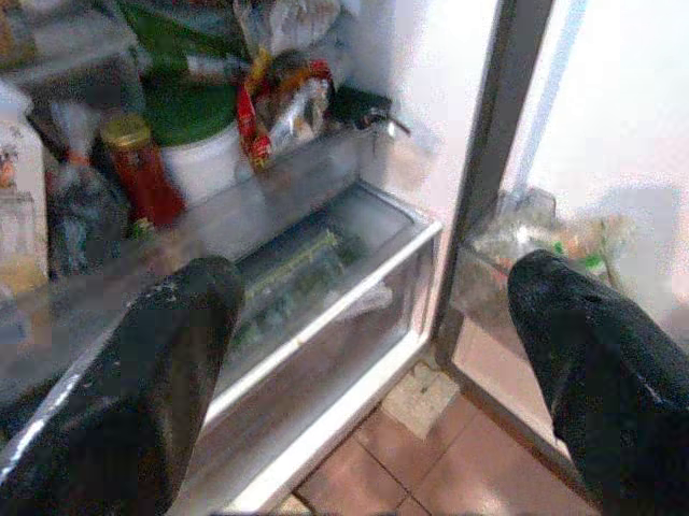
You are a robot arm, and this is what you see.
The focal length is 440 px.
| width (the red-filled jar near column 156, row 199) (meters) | 0.036 |
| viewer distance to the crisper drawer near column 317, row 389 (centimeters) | 61.7 |
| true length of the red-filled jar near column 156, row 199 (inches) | 3.9 |
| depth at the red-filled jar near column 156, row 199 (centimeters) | 39.0 |
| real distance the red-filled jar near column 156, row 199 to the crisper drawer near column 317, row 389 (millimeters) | 353 |
